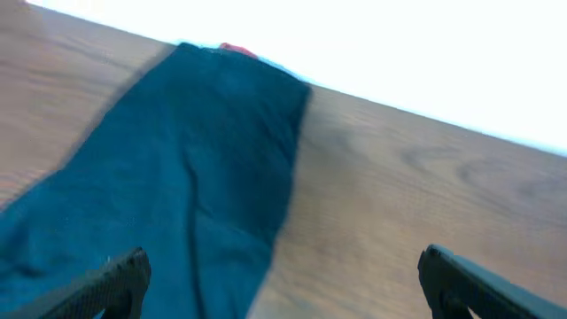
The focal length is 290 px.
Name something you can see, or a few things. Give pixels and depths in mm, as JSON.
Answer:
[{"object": "navy cloth", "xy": [177, 177], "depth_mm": 321}]

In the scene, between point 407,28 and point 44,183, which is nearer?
point 44,183

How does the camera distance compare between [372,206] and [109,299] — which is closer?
[109,299]

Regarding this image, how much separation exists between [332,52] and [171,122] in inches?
10.38

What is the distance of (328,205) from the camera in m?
0.405

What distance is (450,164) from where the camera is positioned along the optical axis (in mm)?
465

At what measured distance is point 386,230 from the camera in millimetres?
398

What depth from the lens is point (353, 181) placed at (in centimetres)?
42.8

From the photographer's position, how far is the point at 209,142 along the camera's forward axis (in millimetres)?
345

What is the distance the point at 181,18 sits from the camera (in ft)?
1.503

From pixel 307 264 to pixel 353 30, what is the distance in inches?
12.79

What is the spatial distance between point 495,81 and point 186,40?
49.3 centimetres

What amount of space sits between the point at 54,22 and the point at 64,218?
405mm

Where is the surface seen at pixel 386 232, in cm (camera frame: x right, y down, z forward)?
(14.0, 10.1, 39.8)

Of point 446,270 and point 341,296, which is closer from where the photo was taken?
point 446,270

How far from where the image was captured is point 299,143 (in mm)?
444

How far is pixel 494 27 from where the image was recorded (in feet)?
1.160

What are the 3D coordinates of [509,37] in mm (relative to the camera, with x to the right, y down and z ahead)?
(283, -154, 360)
